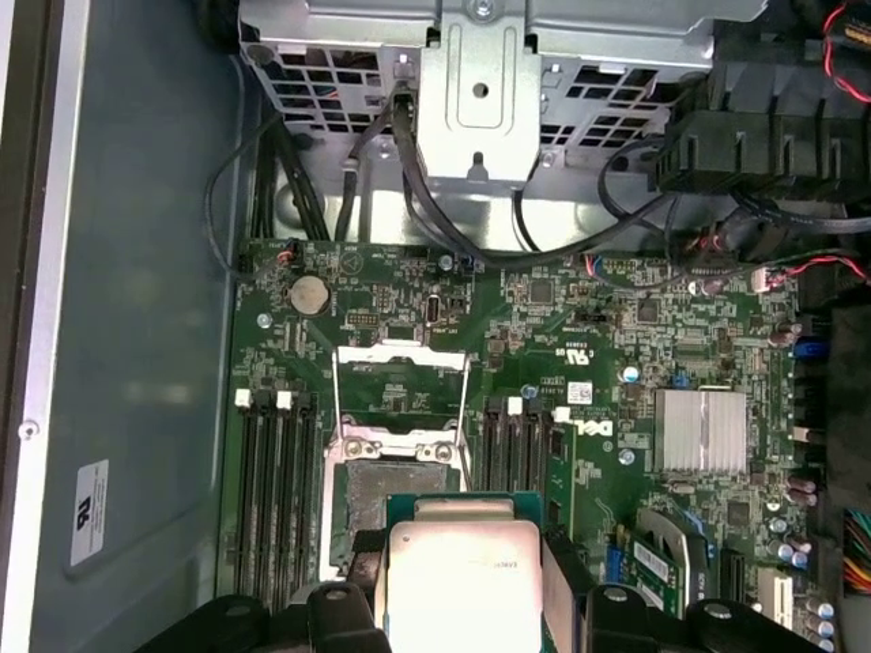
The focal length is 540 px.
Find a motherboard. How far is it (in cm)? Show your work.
Pixel: (398, 370)
Endpoints: (226, 421), (792, 446)
Apparent span = sqrt((792 - 226)**2 + (446 - 421)**2) = 567 px
True span ~ 30.0 cm
Distance = focal length * true span / apparent span = 540 * 30.0 / 567 = 28.6 cm
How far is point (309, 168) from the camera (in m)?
0.310
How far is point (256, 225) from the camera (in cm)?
30.0
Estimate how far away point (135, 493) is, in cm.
19.7
